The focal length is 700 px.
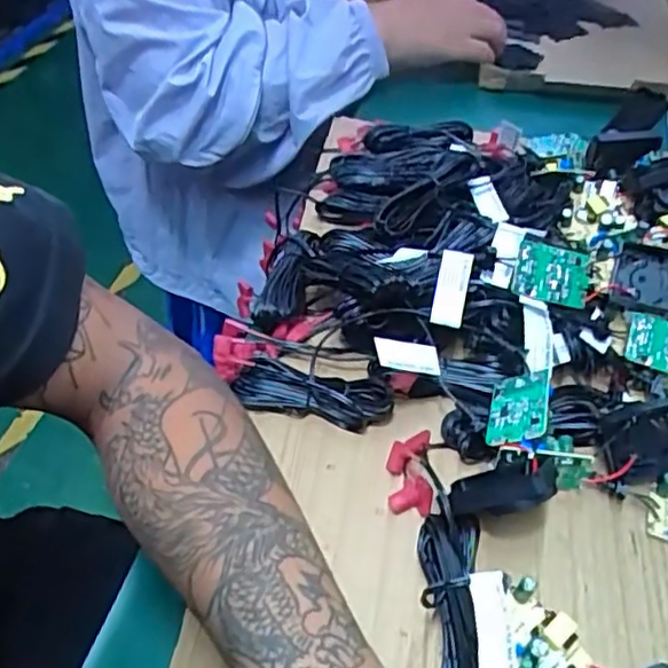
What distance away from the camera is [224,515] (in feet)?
1.046

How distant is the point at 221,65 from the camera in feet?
2.028

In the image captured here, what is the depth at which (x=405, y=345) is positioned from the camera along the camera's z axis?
1.344ft

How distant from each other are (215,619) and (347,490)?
0.125 meters

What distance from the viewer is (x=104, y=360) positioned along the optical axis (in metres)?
0.346

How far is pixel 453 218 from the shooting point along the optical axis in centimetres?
49.4

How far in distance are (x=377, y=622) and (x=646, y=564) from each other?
15.1 centimetres

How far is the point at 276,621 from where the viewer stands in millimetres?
285

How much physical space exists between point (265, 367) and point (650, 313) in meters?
0.252

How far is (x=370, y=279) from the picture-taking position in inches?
16.26

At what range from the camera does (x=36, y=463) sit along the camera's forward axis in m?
1.327

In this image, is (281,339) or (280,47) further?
(280,47)

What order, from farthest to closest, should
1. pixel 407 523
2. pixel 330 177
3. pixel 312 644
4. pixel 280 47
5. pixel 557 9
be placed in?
pixel 557 9 → pixel 280 47 → pixel 330 177 → pixel 407 523 → pixel 312 644

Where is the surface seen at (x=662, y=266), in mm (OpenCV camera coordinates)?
(218, -45, 456)

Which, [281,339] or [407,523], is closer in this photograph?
[407,523]

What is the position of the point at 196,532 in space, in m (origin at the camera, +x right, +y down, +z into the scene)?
(-0.062, 0.089, 0.317)

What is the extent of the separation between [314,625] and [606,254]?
1.047 ft

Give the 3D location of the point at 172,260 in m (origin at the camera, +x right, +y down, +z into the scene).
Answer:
(-0.198, -0.090, 0.869)

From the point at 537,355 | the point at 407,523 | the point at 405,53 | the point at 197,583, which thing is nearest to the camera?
the point at 197,583

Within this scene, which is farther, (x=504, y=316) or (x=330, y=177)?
(x=330, y=177)

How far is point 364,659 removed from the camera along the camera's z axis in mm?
286

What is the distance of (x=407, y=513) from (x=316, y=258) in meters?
0.188

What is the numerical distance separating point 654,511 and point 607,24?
0.736m
